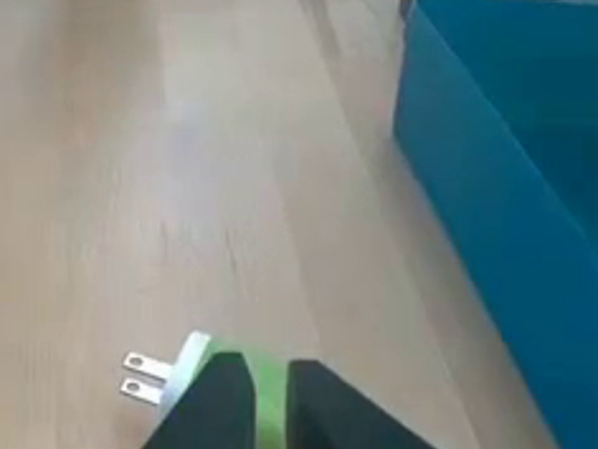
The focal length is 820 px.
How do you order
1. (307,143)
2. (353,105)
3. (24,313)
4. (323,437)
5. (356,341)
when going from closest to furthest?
(323,437), (24,313), (356,341), (307,143), (353,105)

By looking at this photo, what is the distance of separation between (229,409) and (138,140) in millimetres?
315

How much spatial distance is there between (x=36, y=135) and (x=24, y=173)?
2.9 cm

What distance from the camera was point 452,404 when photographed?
295 mm

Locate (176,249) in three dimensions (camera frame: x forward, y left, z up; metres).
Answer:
(0.330, 0.050, -0.010)

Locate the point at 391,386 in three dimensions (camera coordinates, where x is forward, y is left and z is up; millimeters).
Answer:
(296, -32, -58)

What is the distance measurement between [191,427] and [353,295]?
0.25 m

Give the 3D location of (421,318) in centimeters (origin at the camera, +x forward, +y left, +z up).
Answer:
(32.7, -4.7, -3.7)

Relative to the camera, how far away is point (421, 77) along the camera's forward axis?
0.39 m

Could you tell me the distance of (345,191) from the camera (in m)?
0.38

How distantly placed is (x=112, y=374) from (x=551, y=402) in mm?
152

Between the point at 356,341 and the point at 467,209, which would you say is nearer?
the point at 356,341

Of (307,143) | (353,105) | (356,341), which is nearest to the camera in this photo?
(356,341)

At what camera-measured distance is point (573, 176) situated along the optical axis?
43.4 centimetres

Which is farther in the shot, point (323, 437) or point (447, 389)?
point (447, 389)

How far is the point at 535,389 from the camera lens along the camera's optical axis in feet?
0.99

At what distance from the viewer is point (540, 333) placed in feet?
0.97

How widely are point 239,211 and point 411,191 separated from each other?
3.41 inches

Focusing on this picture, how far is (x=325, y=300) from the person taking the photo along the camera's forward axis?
32.4 cm

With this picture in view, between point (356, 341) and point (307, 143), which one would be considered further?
point (307, 143)

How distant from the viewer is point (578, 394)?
0.903 ft

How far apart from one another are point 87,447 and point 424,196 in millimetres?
207

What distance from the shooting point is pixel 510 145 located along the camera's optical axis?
0.31 metres
